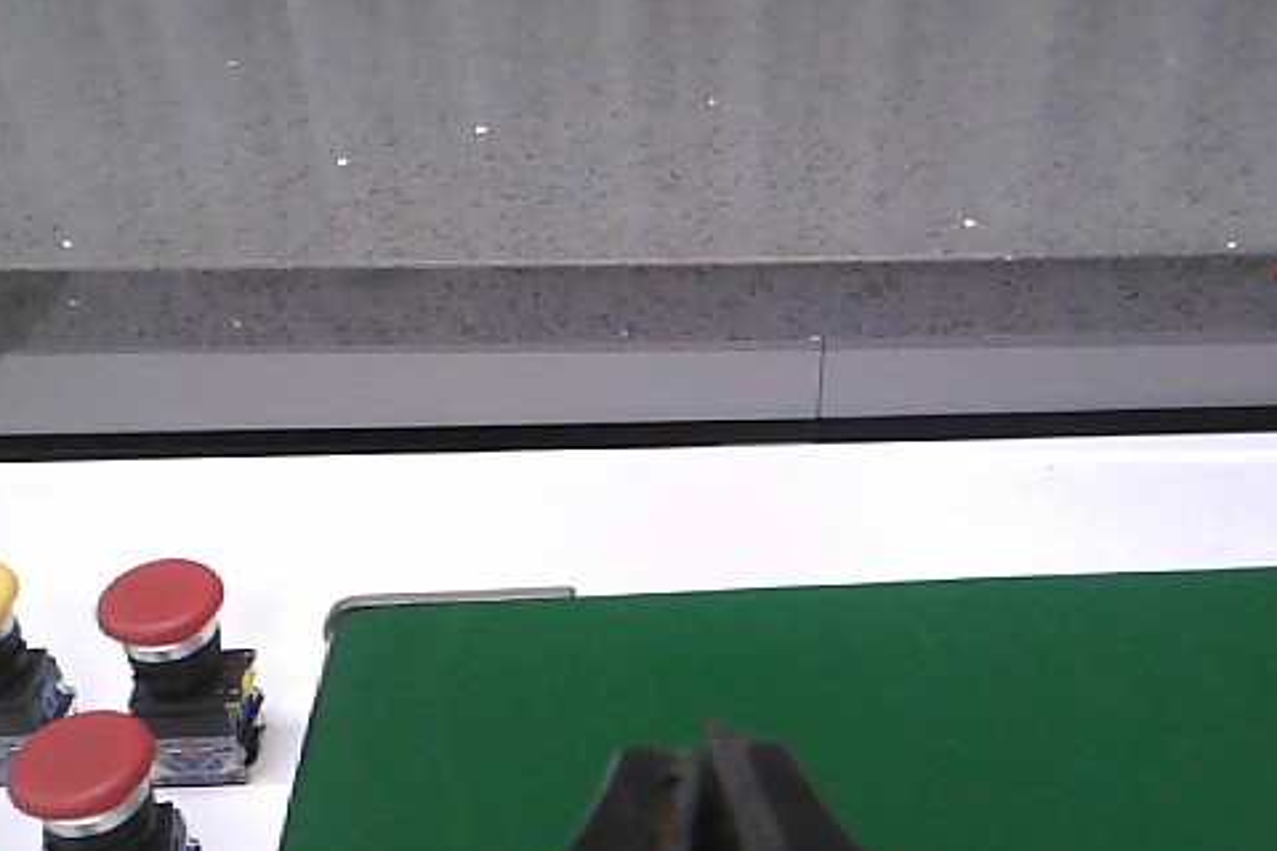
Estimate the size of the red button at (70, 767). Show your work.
Real size ~ 3.7 cm
Opposite edges: (11, 767), (150, 767)
Apparent size = 150 - 11 = 139 px
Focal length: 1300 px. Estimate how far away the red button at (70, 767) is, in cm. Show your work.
Depth = focal length * real size / apparent size = 1300 * 3.7 / 139 = 34.6 cm
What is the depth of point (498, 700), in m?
0.385
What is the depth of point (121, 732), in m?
0.366
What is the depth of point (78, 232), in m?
0.575
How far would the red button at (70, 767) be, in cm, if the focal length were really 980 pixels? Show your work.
Depth = focal length * real size / apparent size = 980 * 3.7 / 139 = 26.1 cm
